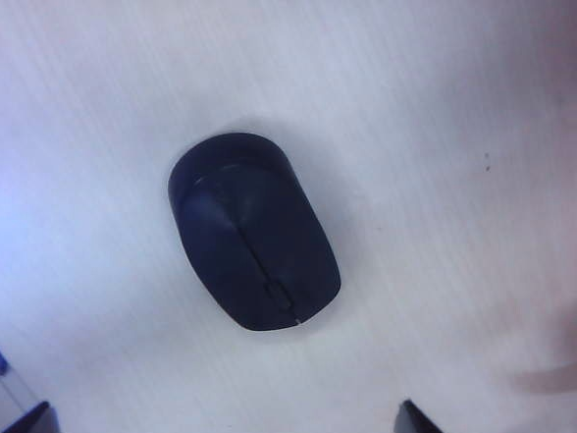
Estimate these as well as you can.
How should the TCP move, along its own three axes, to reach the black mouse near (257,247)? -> right 0.002 m; down 0.026 m; forward 0.102 m
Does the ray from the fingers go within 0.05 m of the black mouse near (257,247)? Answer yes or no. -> yes
